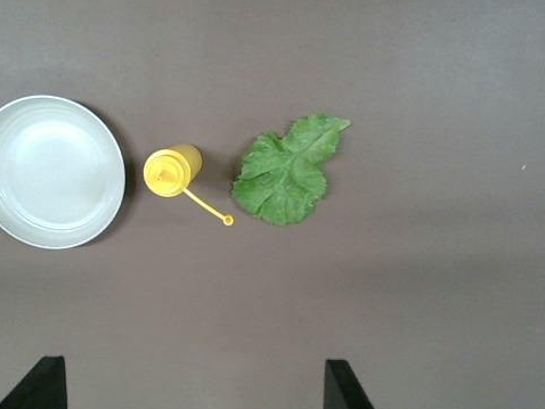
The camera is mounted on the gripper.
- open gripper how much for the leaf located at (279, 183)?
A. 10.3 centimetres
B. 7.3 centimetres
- A
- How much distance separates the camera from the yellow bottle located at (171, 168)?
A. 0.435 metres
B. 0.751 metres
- A
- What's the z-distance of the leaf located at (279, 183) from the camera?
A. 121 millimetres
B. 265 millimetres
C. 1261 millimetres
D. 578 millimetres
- D
